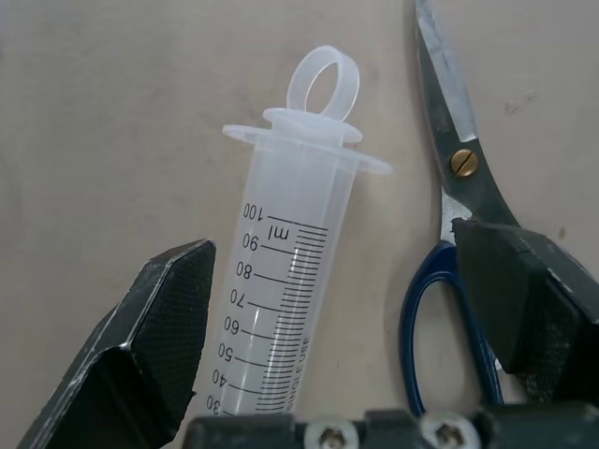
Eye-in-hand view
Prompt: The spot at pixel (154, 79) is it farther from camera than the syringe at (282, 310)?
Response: Yes.

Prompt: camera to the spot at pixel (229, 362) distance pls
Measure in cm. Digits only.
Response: 12.5

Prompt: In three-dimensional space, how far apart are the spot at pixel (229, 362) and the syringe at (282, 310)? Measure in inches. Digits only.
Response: 1.0

